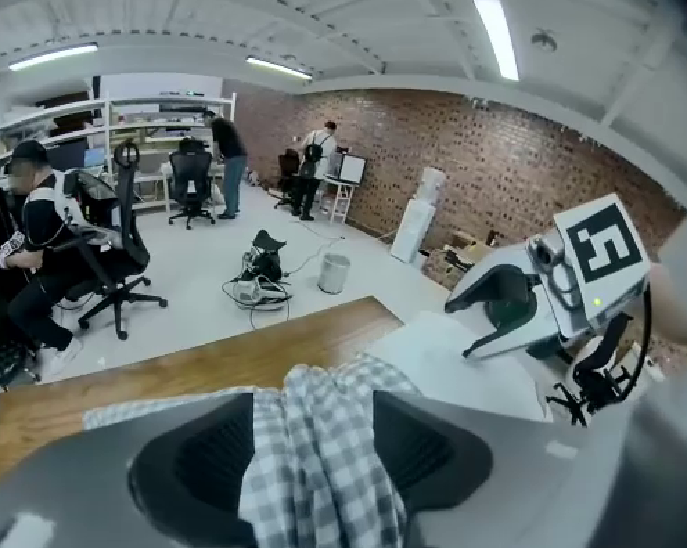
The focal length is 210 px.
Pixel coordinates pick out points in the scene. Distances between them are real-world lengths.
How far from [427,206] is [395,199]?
62.8 centimetres

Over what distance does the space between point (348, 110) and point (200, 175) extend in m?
2.696

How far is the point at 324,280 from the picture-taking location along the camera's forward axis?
180.7 centimetres

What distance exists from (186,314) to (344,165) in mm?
2967

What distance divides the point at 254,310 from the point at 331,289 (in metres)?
0.695

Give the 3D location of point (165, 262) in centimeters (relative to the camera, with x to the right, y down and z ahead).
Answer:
(-165.6, -14.7, 155.1)

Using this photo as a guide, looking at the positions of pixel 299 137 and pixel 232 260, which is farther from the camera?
pixel 299 137

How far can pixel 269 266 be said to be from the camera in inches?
56.91

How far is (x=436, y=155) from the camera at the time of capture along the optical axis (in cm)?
271.2

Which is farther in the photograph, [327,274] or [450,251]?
[450,251]

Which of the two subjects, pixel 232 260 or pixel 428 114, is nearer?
pixel 232 260

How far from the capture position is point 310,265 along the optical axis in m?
2.124

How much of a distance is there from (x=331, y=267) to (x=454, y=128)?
2691 millimetres

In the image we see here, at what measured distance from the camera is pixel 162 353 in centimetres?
86.4

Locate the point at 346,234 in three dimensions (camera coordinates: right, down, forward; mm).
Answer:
(57, -600, 3181)

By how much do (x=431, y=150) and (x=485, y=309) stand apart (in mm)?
2245

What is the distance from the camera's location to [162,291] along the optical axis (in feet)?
4.100

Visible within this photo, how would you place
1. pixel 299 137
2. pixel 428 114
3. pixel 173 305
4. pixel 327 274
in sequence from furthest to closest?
pixel 299 137 → pixel 428 114 → pixel 327 274 → pixel 173 305

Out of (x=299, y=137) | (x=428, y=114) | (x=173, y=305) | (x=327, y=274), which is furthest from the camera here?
(x=299, y=137)

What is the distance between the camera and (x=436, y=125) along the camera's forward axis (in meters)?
2.611

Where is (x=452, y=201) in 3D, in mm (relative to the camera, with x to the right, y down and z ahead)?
(1503, -1004, 2741)

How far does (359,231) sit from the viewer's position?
3459mm

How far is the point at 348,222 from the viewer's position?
363.3 cm
